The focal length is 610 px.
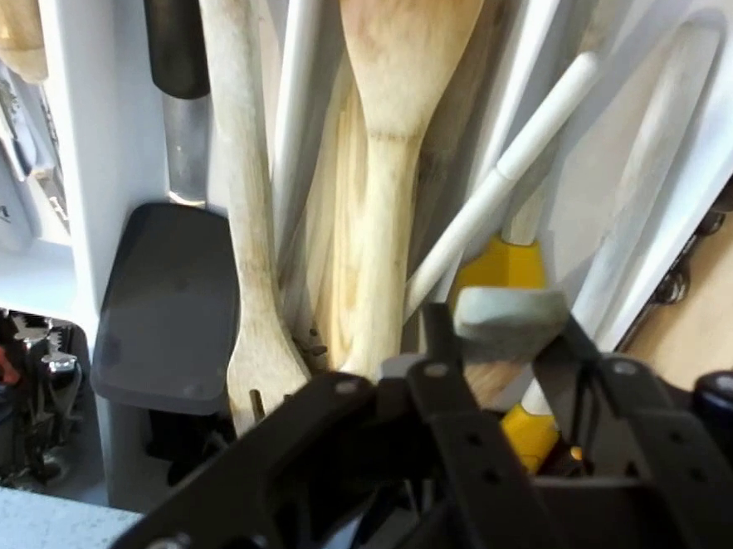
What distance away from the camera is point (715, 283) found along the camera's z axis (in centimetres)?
28.1

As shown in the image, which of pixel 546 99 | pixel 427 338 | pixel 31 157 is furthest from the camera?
pixel 31 157

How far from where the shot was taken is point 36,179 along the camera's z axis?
0.348 metres

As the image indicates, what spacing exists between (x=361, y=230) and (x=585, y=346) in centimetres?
16.9

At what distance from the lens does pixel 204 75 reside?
0.945ft

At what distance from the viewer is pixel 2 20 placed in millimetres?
267

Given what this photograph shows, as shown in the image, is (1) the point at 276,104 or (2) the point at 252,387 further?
(2) the point at 252,387

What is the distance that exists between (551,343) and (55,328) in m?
0.315

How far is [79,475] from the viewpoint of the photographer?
0.487m

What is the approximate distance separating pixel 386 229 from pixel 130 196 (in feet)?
0.506

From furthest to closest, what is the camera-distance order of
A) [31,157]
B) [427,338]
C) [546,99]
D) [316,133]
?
[31,157]
[316,133]
[546,99]
[427,338]

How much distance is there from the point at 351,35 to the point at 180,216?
6.13 inches

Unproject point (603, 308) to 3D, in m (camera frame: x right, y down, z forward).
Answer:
(0.122, 0.018, 0.310)

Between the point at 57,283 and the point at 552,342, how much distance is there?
1.024 feet

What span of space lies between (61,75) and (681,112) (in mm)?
265

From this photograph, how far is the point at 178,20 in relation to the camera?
0.884 feet

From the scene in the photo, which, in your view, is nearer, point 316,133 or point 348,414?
point 348,414

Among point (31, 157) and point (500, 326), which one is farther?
point (31, 157)

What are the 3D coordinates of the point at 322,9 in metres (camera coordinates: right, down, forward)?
(-0.018, -0.111, 0.256)

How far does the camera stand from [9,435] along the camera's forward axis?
1.466 feet

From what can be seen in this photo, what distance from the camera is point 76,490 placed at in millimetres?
487

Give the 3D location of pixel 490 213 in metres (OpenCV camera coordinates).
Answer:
(0.057, -0.028, 0.279)

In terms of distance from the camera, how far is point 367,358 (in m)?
0.309
